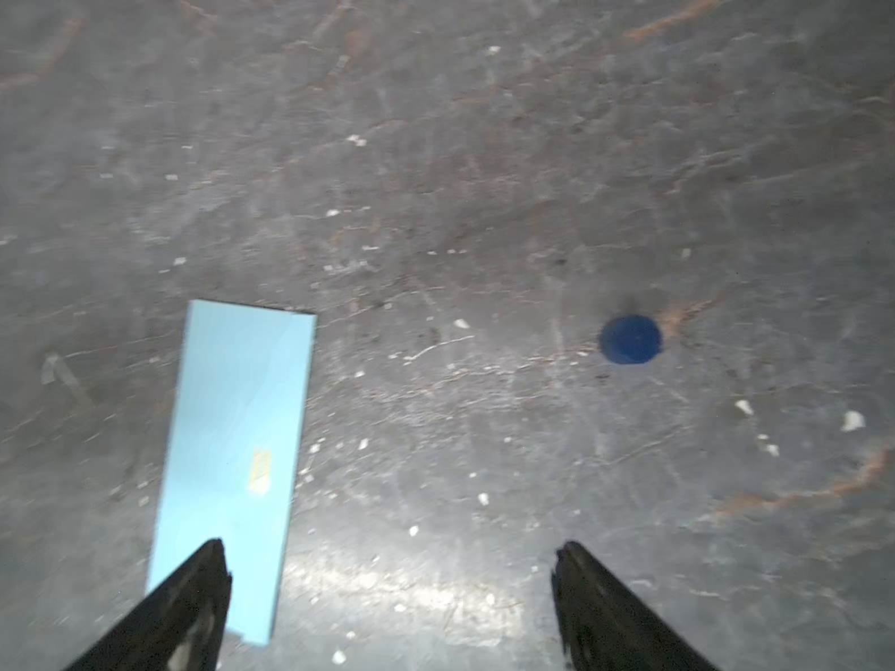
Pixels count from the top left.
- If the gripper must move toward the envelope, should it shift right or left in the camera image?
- Left.
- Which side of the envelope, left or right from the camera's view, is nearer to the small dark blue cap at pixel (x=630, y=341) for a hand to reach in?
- Right.
